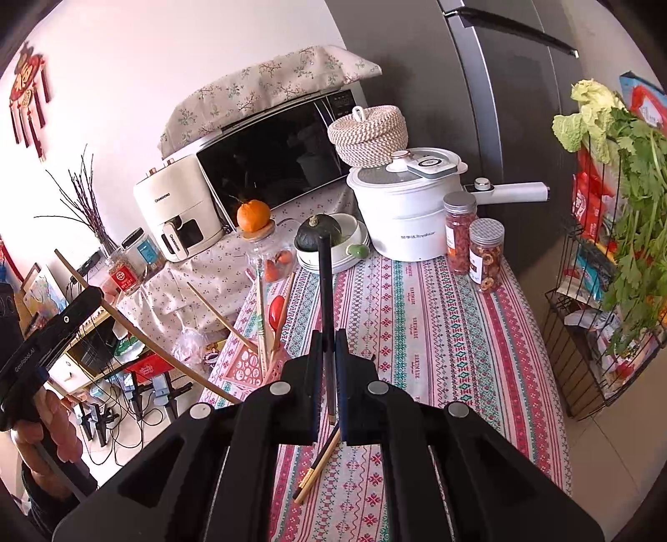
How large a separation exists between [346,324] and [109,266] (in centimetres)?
79.6

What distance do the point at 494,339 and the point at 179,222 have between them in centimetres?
80.3

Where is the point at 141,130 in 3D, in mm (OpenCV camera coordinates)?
(-694, -539, 648)

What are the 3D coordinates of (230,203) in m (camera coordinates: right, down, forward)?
(-0.263, -0.192, 0.632)

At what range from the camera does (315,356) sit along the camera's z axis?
97 mm

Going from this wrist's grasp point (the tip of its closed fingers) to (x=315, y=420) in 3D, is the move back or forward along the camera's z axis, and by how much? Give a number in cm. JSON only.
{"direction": "back", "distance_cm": 6.2}

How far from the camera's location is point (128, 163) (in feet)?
2.247

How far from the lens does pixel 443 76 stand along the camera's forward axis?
43.7 cm

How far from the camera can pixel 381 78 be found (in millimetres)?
630

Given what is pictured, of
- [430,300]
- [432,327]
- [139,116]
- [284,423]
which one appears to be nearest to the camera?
[284,423]

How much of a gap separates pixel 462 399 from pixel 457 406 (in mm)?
278

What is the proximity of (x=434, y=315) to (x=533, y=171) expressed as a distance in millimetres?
534

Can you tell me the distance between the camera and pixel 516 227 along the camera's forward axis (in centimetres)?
57.4

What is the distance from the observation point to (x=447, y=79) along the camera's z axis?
0.435 m

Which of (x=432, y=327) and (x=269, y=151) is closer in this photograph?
(x=432, y=327)

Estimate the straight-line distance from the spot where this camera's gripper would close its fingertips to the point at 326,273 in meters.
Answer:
0.038

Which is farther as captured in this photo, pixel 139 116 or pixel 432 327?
pixel 139 116

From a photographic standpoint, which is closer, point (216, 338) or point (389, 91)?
point (389, 91)

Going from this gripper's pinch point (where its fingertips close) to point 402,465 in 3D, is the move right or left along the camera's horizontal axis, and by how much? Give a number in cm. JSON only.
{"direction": "right", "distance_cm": 1.6}

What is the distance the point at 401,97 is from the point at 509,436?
861 millimetres

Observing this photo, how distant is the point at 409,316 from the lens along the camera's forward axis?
0.419m

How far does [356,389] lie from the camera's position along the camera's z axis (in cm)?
7.9

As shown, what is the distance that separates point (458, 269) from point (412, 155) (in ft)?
0.810

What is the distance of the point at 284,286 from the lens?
23.39 inches

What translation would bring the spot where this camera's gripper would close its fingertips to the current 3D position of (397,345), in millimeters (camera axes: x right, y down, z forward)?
(108, 73, 256)

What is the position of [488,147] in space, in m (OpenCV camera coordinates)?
(0.372, -0.299, 0.460)

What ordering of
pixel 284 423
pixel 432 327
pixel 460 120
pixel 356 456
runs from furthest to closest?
pixel 460 120, pixel 432 327, pixel 356 456, pixel 284 423
